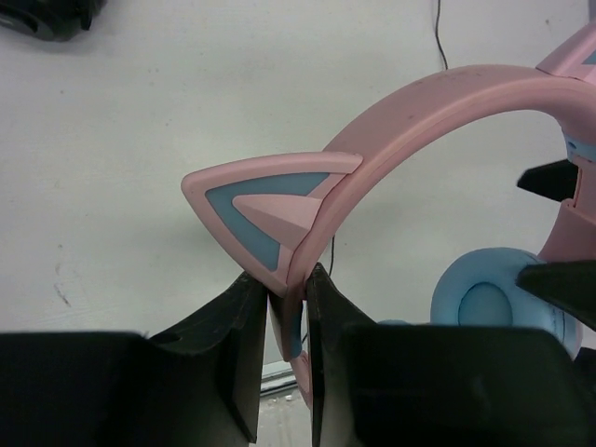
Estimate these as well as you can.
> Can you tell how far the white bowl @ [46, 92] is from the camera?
I can't spot any white bowl.
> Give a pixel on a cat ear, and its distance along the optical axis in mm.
[266, 210], 109 millimetres
